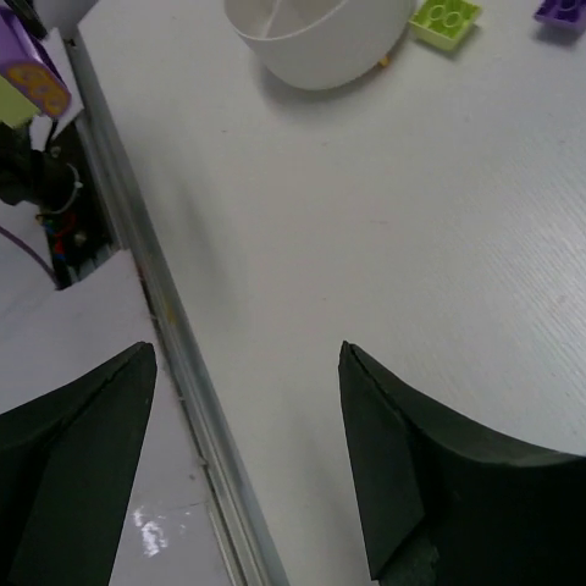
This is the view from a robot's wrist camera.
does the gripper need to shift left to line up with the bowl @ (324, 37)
No
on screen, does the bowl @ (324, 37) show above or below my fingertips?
The bowl @ (324, 37) appears above the fingertips in the 2D image.
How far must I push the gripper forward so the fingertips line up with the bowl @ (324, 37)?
0.301 meters or so.
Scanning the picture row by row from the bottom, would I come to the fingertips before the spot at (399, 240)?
Yes.
